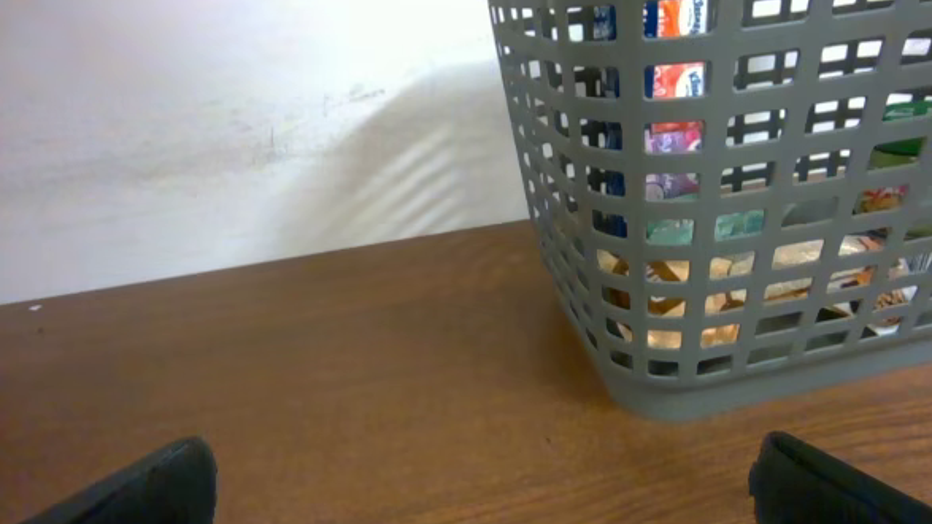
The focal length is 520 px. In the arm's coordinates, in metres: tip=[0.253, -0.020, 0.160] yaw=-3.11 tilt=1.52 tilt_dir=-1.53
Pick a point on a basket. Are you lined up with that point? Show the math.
Basket: at (662, 113)
Where the gripper would land if lowered vertically: below the picture
Error right in the picture ≈ 0.067 m
Error up in the picture ≈ 0.142 m
Picture right, in the arm's axes = (cos(yaw), sin(yaw)) = (cos(-3.11), sin(-3.11)) = (-1.000, -0.032)
Picture up, in the arm's axes = (-sin(yaw), cos(yaw)) = (0.032, -1.000)
Move = error right · picture right + error up · picture up = 0.067 · (-1.000, -0.032) + 0.142 · (0.032, -1.000) = (-0.062, -0.144) m
Goal = tip + move = (0.253, -0.020) + (-0.062, -0.144) = (0.191, -0.164) m
Distance to move = √((-0.062)² + (-0.144)²) = 0.157 m
Lined up (within 0.02 m)? 0.157 ≥ 0.02, so no
